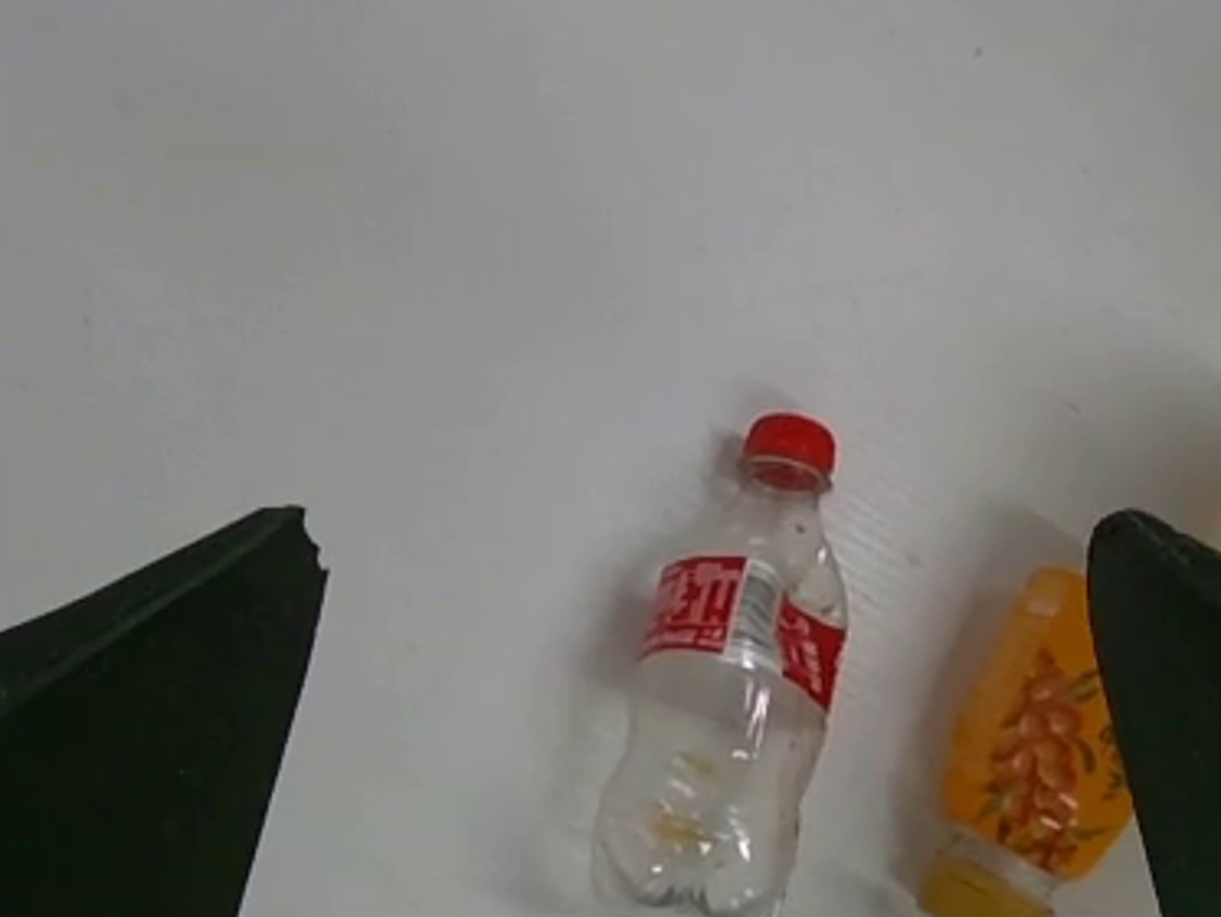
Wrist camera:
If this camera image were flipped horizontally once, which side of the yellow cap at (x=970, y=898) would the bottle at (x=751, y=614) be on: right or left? right
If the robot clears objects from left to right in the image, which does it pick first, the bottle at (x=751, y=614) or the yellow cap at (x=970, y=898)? the bottle
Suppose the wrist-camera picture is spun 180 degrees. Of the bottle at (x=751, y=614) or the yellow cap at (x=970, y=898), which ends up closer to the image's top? the yellow cap
